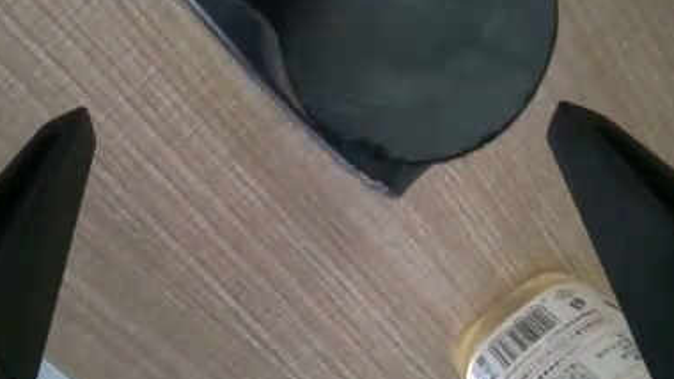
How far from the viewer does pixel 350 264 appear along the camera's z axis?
0.19 meters

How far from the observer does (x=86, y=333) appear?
18.3cm

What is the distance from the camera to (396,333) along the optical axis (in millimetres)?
205

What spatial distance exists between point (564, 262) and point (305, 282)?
92 mm

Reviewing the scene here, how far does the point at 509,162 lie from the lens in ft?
0.65

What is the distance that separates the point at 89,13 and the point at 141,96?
28 mm

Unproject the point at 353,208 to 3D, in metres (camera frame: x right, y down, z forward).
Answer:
(0.005, 0.006, 0.190)

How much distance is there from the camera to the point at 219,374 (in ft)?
0.64

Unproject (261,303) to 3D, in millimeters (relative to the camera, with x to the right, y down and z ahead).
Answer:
(-25, 37, 192)

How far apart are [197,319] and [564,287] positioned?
12.8 centimetres

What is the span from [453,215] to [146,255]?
0.330 feet

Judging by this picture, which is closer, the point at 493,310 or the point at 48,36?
the point at 48,36

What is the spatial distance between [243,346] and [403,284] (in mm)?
57

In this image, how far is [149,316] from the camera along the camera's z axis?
18.5 centimetres

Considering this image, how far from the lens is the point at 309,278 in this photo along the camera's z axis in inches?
7.60

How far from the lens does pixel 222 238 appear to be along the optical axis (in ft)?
0.60

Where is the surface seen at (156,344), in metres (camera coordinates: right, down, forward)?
(-0.059, 0.051, 0.188)

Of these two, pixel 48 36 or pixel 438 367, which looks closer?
pixel 48 36

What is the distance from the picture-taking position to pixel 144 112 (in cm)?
16.8

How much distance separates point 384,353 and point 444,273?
1.36 inches
